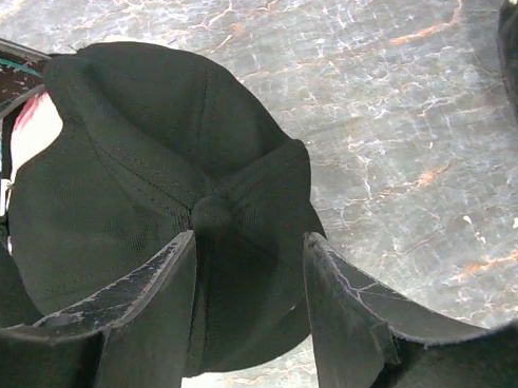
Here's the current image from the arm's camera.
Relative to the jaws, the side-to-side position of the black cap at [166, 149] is 1.4 in to the left.
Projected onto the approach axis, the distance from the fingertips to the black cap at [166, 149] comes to 1.9 in.
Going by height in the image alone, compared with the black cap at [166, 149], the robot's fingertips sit lower.
